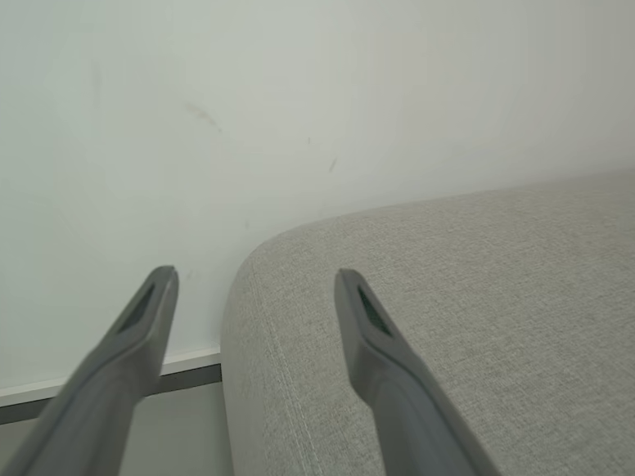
Of the point at <570, 471> and the point at <434, 4>, the one sitting further away is the point at <434, 4>.
Relative to the camera, the pale wall at pixel <148, 92> sits at a depth of 17 inches.
Measured from the camera, the farther of the point at <155, 27> and the point at <96, 274> is the point at <96, 274>.
Measured from the camera, the point at <412, 303> is 11 inches away.
The estimated depth of the point at <91, 297> from the camera is 20 inches.
The z-distance from the camera to the point at <584, 381> is 8 inches.
